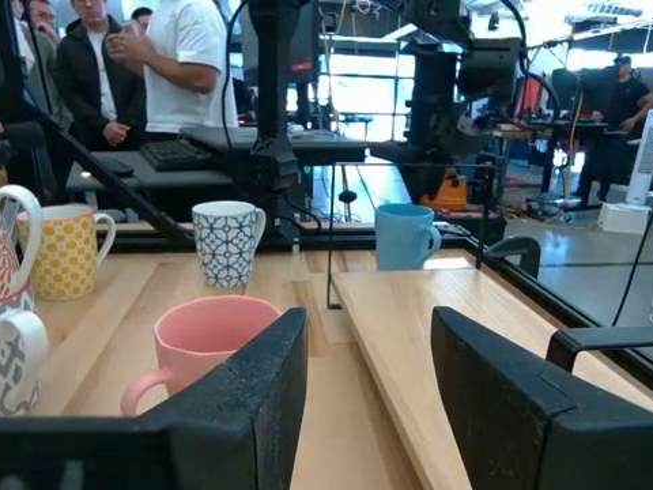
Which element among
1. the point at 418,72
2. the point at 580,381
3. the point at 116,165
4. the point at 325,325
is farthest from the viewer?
the point at 116,165

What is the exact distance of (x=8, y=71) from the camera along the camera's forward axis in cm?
61.9

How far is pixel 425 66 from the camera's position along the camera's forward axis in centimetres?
56.5

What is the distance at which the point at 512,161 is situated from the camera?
4.92 metres

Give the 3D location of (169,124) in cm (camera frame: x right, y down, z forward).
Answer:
(-56.7, -43.5, 158.4)

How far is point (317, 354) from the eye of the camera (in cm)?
45.2

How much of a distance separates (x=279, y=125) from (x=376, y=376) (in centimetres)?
47.1

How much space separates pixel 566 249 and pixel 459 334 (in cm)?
390.4

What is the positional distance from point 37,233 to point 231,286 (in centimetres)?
29.0

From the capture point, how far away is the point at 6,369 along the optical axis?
0.32 metres

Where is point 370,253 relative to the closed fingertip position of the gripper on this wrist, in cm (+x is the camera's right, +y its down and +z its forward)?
(6.4, -0.3, 64.5)

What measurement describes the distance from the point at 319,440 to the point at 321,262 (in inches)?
15.68

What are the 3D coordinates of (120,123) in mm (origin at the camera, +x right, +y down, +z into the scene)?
(-1155, -683, 2461)

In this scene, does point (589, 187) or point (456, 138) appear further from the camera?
point (589, 187)

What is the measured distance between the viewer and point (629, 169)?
14.711 ft

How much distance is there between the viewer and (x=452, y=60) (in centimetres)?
55.4

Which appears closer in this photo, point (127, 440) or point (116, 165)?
point (127, 440)

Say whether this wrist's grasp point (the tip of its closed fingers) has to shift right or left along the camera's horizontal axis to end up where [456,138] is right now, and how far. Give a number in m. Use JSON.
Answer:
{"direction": "right", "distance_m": 0.161}

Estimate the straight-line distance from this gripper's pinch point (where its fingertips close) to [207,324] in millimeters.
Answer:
257

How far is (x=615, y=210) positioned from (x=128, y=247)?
14.724ft

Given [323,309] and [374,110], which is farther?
[374,110]

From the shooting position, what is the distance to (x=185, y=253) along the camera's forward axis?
724mm

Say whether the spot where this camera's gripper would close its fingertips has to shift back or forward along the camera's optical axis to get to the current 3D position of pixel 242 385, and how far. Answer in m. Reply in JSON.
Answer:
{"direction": "back", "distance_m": 0.043}

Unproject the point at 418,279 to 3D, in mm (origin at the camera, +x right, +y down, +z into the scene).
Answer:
(114, 43, 541)

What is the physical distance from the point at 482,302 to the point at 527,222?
4094mm

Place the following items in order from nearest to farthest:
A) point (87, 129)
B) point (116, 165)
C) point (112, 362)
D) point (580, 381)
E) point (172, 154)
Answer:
1. point (580, 381)
2. point (112, 362)
3. point (116, 165)
4. point (172, 154)
5. point (87, 129)

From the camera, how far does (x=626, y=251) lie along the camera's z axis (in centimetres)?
351.8
